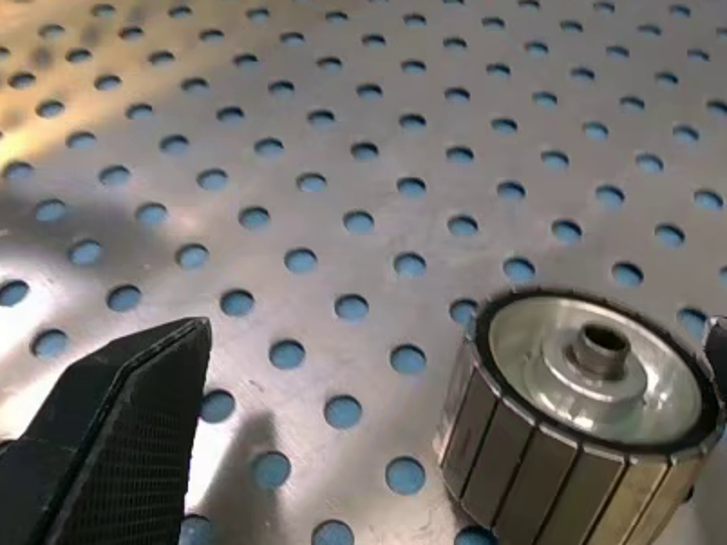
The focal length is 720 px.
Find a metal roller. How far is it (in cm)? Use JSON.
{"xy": [583, 426], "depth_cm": 9.5}
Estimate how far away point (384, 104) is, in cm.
17.7
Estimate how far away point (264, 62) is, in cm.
18.6
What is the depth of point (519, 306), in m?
0.11
